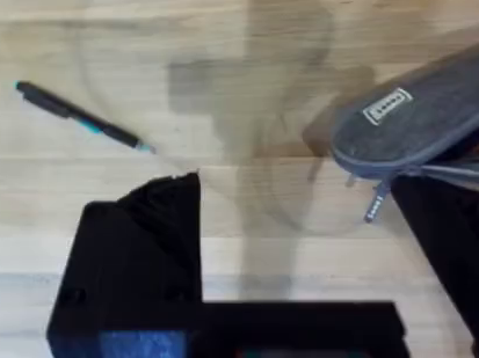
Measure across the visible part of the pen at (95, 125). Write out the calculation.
True size ≈ 14.1 cm
Edges: (17, 86), (147, 151)
Apparent size = √((147 - 17)² + (151 - 86)²) = 145 px
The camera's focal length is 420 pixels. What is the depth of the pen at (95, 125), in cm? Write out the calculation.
Distance from the camera = focal length · true size / apparent size = 420 · 14.1 / 145 = 40.8 cm
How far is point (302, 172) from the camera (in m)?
0.430
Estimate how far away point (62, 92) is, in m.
0.417
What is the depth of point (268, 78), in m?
0.404
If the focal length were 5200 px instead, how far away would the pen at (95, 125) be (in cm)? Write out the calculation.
Distance from the camera = focal length · true size / apparent size = 5200 · 14.1 / 145 = 505.7 cm
